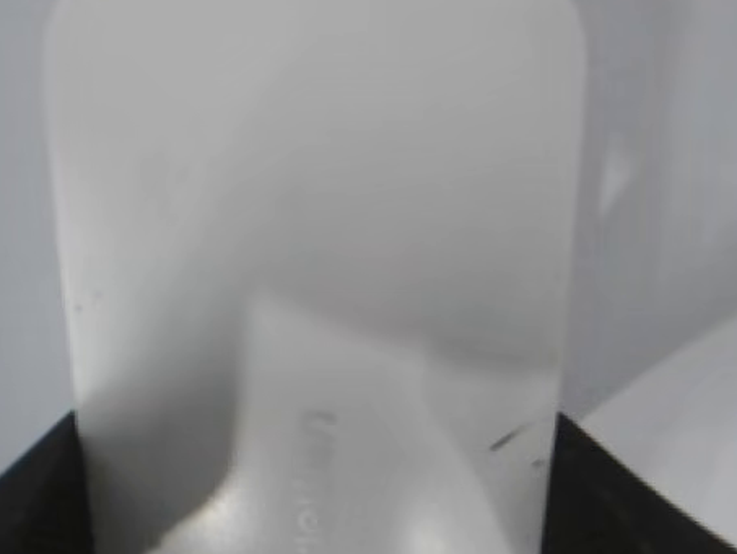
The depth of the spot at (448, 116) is 9.0 centimetres.
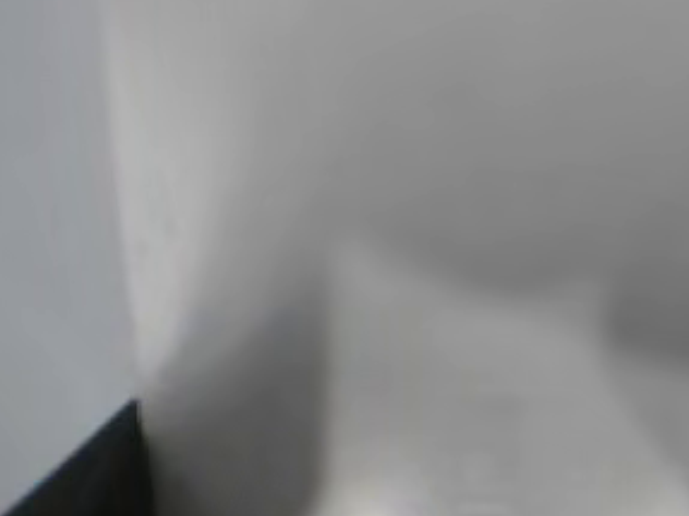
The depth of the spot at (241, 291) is 9.9 centimetres.
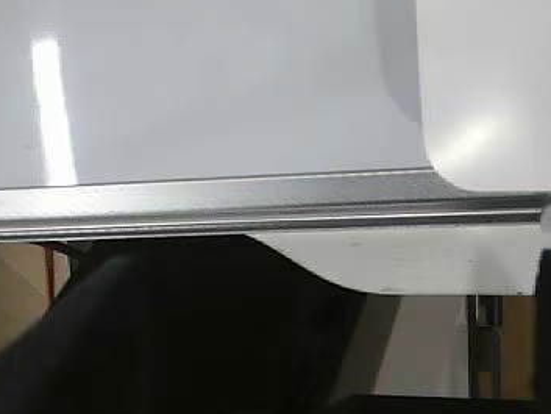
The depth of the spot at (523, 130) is 19.1 centimetres.
